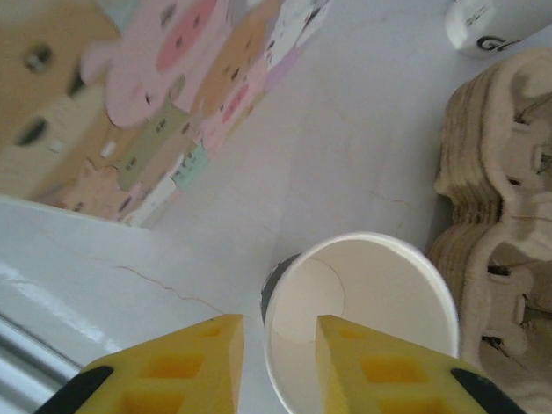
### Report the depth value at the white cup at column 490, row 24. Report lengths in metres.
0.264 meters

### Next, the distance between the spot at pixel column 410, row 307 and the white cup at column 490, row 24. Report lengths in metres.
0.232 meters

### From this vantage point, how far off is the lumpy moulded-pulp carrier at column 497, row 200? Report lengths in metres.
0.204 meters

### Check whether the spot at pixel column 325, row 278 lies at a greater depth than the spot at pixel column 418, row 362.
yes

